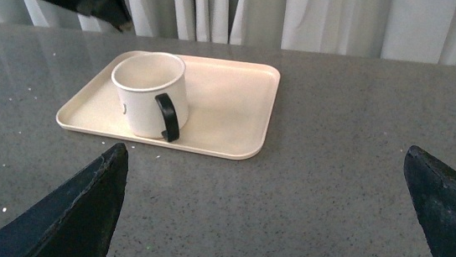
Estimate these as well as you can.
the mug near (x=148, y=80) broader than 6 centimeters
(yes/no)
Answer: yes
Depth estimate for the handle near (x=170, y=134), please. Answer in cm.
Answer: I'd say 40.8 centimeters.
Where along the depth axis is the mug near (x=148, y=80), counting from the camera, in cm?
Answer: Roughly 48.2 centimeters from the viewpoint.
